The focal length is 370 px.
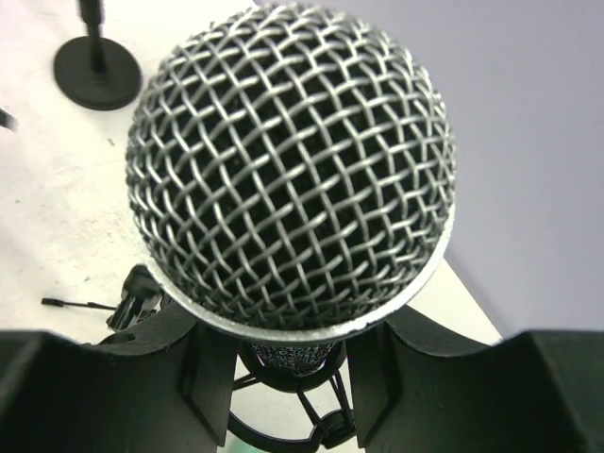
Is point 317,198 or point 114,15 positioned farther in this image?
point 114,15

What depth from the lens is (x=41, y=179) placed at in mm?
457

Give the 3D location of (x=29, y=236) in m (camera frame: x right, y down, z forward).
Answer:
(-0.321, 0.013, 0.436)

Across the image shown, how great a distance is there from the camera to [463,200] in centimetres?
60.0

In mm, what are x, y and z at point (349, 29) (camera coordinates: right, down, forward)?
(9, -34, 64)

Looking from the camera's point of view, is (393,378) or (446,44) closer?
(393,378)

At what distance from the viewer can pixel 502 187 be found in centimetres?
53.7

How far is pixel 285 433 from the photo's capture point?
19.35 inches

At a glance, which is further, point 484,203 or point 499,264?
point 499,264

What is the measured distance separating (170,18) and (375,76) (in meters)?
0.648

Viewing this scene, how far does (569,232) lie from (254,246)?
582mm

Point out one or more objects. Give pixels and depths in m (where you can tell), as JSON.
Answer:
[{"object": "microphone", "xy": [288, 170], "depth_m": 0.059}, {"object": "clip ring", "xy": [284, 429]}]

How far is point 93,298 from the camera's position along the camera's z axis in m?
0.446

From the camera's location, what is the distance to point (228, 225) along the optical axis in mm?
62

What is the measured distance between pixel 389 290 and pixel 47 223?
0.496 metres

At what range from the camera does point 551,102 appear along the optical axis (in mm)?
429

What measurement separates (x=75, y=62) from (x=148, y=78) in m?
0.094

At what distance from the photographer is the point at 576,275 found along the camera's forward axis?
0.535m
